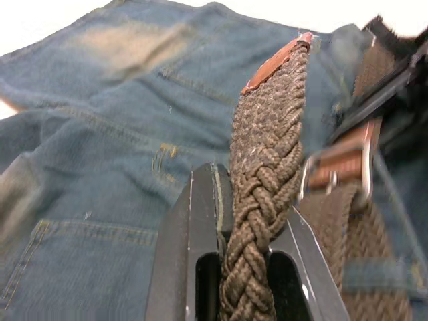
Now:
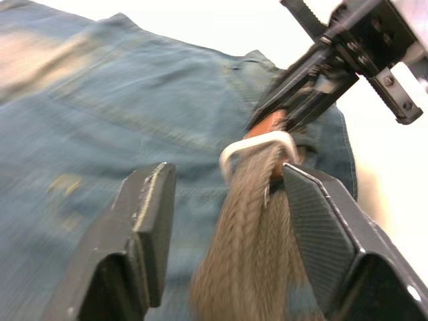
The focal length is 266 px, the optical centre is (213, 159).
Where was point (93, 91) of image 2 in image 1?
[191, 70]
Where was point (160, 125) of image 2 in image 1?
hidden
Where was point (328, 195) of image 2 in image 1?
on the gripper
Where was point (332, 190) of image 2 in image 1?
on the gripper
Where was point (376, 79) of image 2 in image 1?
out of view
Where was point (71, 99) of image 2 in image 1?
[173, 77]
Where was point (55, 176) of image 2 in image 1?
[161, 140]
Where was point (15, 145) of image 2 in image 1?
[132, 114]
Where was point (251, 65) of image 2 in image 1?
[344, 43]
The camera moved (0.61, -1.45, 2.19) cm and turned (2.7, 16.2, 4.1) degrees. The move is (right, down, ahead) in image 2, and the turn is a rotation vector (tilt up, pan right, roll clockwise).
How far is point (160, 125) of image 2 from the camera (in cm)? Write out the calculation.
In image 1: hidden, so can't triangulate
Depth ~ 26.3 cm
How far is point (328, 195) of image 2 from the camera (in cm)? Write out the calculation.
In image 1: it moves with the camera, so can't triangulate
Depth ~ 6.9 cm
